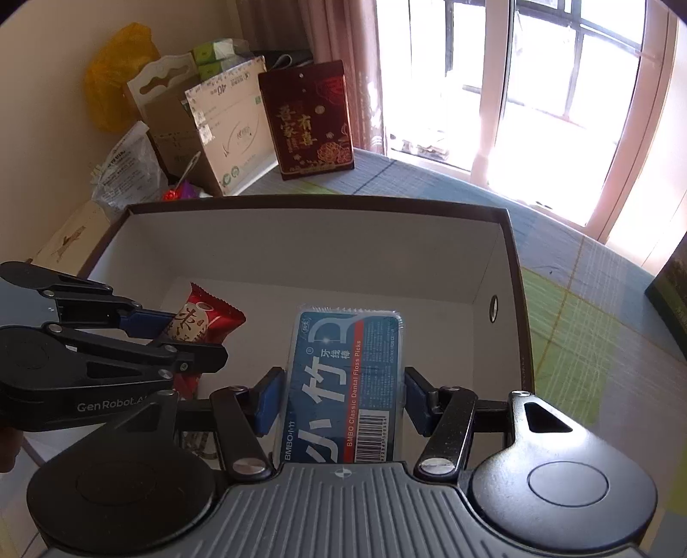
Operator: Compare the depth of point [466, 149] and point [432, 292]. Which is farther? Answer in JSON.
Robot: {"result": "point [466, 149]"}
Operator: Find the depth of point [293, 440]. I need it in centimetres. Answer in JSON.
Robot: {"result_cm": 12}
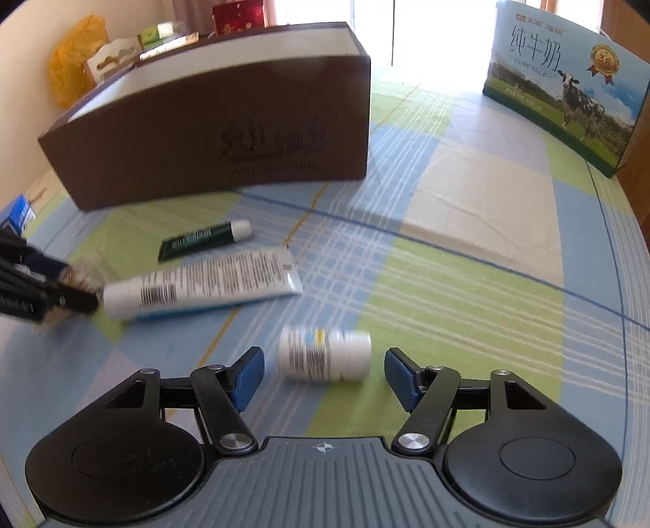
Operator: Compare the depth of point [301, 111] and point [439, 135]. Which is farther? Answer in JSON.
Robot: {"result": "point [439, 135]"}
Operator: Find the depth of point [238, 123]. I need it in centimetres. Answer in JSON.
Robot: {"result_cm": 22}
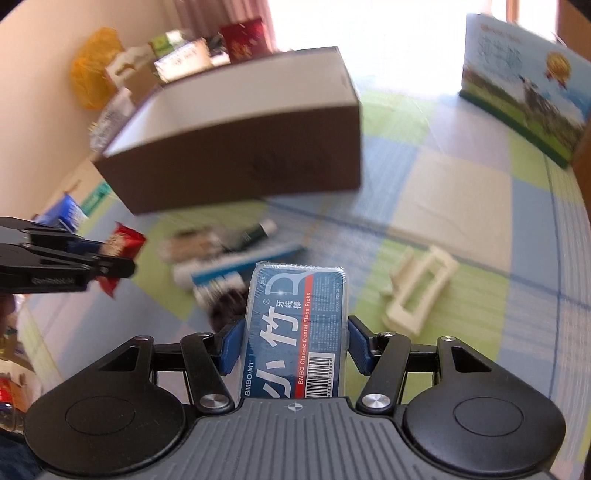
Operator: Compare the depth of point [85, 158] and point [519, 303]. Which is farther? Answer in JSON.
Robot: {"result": "point [85, 158]"}
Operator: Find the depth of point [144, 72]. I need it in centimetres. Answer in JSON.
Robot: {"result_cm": 88}
